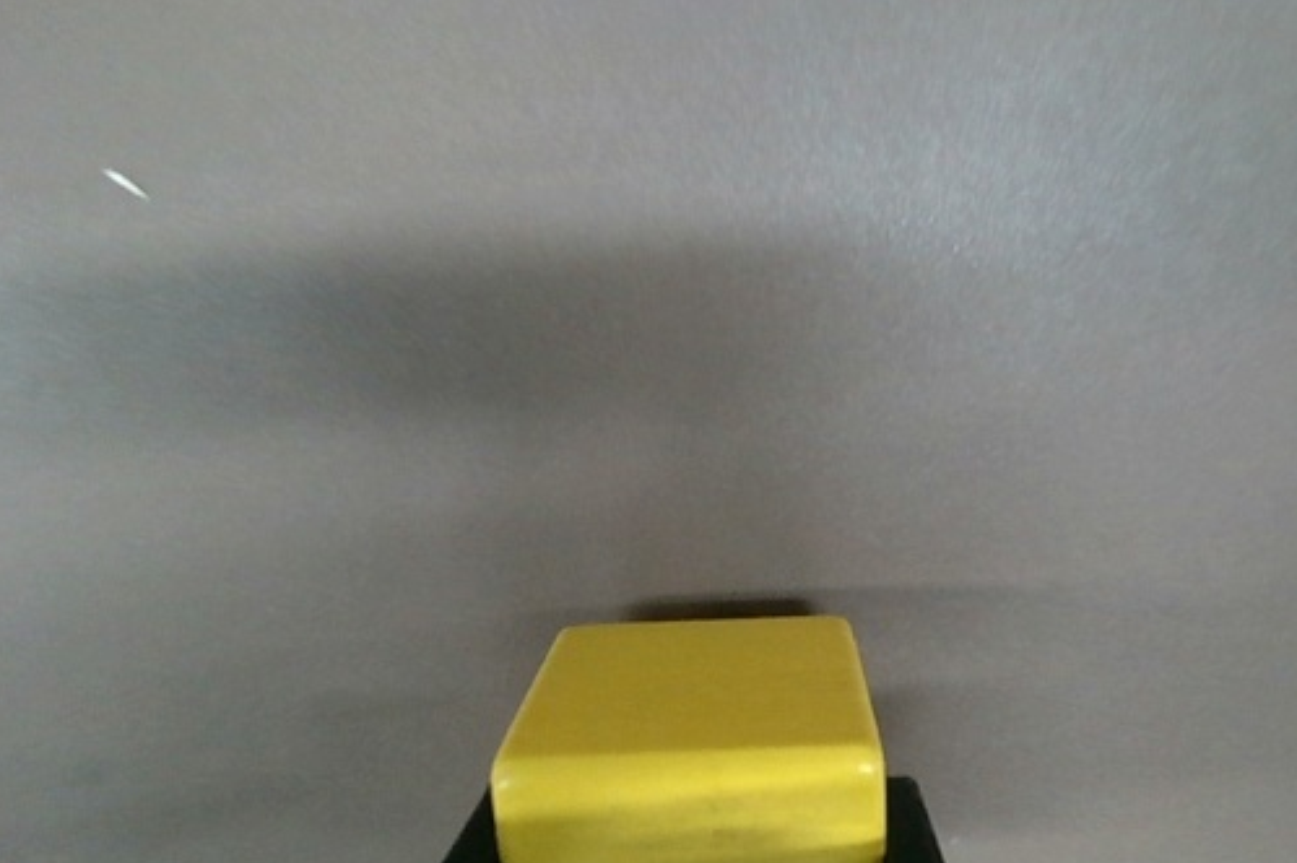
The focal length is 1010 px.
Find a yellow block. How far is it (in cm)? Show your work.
Location: (692, 768)
Endpoints: (500, 847), (882, 847)
Size in the image = 882 − 500 = 382 px
True size ≈ 4.9 cm
Distance from the camera = focal length × true size / size in the image = 1010 × 4.9 / 382 = 13.0 cm
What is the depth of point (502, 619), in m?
0.182
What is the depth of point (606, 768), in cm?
12.8
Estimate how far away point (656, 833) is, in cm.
12.8
